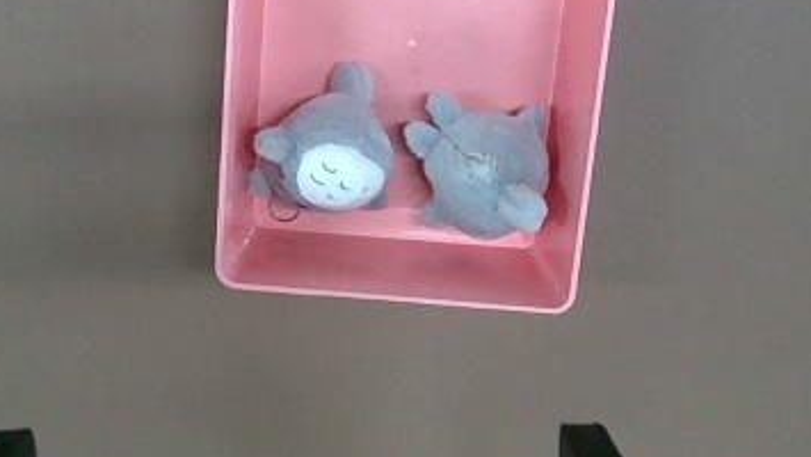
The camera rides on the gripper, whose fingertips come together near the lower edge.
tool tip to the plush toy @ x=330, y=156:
43.9 centimeters.
